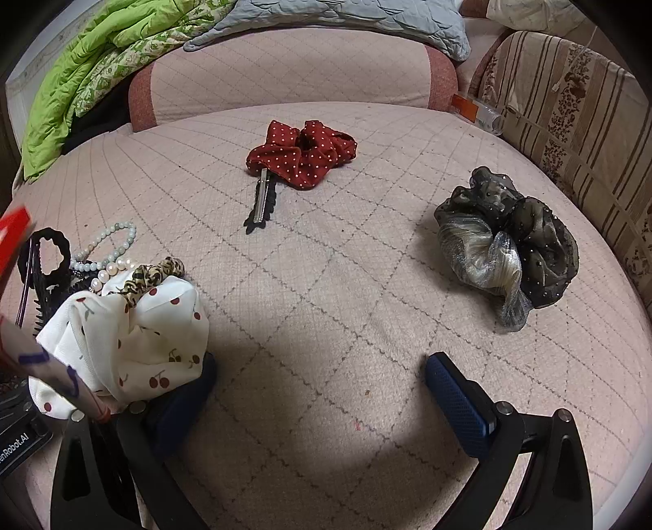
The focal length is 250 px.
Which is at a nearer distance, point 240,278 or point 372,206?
point 240,278

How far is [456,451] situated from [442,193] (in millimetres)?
201

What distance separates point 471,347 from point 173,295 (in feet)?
0.468

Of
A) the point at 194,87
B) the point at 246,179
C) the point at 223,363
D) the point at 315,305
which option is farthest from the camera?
the point at 194,87

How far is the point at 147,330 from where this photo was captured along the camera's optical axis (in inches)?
2.91

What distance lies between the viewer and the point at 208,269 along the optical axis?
0.462ft

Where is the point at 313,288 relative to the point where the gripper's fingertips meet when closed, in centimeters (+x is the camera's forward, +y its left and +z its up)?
(0.5, 0.6, 3.3)

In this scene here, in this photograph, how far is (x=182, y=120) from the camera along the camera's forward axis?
0.362 meters

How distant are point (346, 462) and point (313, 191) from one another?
0.182 meters

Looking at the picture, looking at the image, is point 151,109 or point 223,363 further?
point 151,109

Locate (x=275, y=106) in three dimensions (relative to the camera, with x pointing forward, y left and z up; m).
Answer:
(0.363, 0.082, 0.315)

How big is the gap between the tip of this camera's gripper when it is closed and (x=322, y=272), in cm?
4.3

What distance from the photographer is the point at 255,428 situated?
88mm

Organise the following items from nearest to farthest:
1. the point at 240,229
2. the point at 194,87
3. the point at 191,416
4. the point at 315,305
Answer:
the point at 191,416 < the point at 315,305 < the point at 240,229 < the point at 194,87

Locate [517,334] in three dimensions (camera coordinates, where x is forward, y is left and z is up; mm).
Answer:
(114, -118, -31)

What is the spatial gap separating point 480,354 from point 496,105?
0.594m

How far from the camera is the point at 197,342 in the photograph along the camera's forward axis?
9.0 centimetres

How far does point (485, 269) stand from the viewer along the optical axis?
0.379 ft

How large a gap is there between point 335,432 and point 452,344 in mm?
73

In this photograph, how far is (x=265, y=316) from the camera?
12.3 centimetres

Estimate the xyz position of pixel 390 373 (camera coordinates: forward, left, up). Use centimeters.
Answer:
(10.5, -3.1, -4.2)

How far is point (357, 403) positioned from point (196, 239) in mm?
143

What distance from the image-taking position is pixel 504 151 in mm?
314

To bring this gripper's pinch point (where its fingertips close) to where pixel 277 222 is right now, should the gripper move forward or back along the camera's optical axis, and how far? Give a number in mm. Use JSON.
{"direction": "forward", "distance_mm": 37}

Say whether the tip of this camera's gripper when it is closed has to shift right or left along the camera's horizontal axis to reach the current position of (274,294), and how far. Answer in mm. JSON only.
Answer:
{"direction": "left", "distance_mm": 26}

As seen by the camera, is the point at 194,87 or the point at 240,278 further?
the point at 194,87

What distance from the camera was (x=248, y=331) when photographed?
11.7 cm
